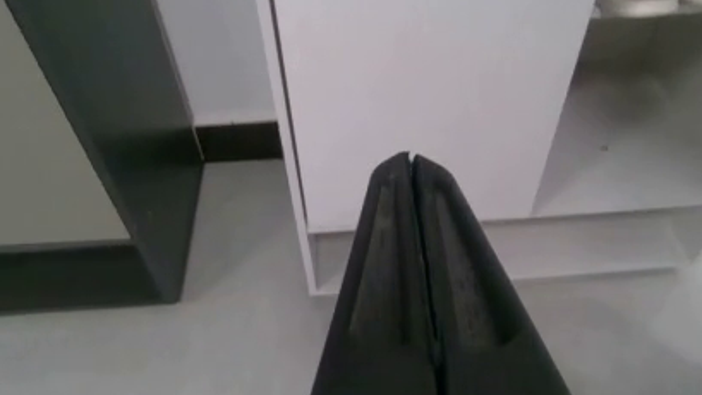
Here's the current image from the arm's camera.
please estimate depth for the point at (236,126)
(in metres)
Approx. 0.825m.
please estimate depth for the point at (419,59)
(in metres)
Approx. 0.447m.
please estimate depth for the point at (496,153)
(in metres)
Approx. 0.528m.
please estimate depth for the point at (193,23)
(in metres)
Approx. 0.702m.
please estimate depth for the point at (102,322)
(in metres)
Approx. 0.684m.
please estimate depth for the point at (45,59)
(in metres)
Approx. 0.434m.
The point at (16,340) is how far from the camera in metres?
Approx. 0.671m.
